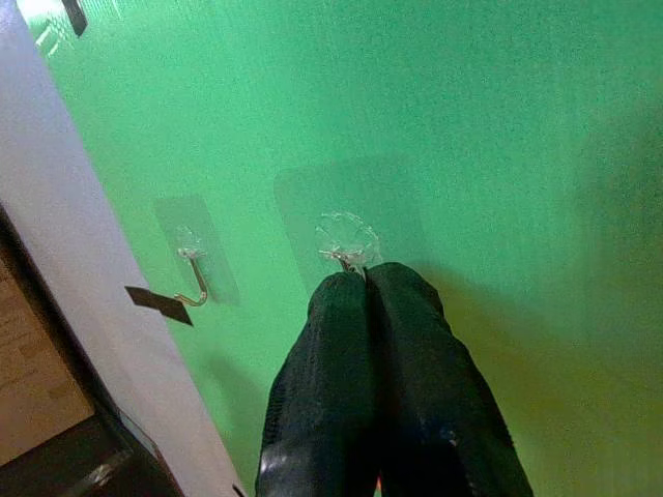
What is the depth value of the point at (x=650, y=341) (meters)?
0.075 m
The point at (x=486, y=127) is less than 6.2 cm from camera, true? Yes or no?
no
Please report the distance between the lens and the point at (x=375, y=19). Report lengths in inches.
3.3 in
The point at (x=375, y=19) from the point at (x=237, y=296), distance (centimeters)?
13.0 cm
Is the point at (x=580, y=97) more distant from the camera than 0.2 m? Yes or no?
no
